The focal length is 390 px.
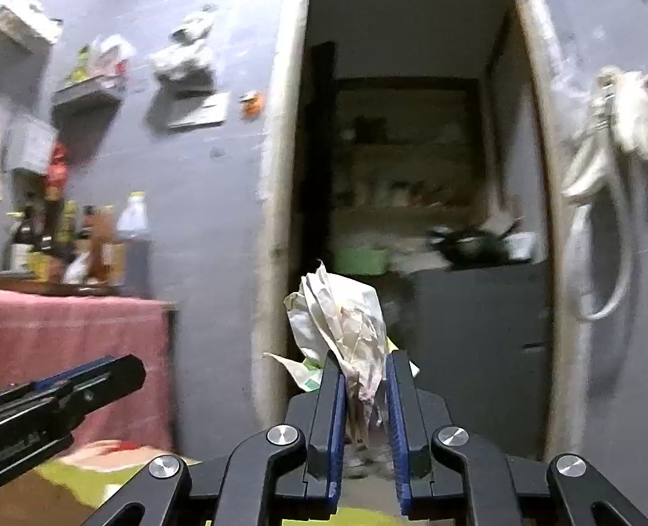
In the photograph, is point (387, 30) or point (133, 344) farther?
point (387, 30)

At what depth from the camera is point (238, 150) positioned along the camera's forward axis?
91.8cm

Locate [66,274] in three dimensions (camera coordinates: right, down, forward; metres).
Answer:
(-0.652, 0.030, 0.814)

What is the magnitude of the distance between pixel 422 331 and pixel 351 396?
1.09 meters

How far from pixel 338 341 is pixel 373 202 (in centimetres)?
208.8

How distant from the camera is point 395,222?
6.960 ft

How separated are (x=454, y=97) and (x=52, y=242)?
2.21 meters

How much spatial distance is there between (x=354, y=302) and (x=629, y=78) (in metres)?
0.82

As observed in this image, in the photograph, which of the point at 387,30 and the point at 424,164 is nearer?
the point at 387,30

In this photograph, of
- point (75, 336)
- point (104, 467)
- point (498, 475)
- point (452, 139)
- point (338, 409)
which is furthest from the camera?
point (452, 139)

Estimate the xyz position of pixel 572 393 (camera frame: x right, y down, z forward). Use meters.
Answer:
(0.570, 0.308, 0.722)

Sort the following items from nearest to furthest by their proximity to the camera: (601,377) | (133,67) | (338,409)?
(338,409), (601,377), (133,67)

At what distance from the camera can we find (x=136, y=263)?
778mm

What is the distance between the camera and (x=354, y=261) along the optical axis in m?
2.02

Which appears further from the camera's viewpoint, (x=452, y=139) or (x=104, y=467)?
(x=452, y=139)

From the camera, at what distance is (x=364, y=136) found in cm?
220.7

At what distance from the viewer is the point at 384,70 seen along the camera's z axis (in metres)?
2.11

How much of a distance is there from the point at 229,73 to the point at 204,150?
0.766 ft

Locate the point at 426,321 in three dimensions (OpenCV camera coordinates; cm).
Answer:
(31.2, 18.0, 114.9)

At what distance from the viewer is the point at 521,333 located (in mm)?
1110

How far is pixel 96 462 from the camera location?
1.430 ft

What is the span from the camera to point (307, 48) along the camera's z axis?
107.0 cm

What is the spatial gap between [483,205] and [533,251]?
69.0 centimetres
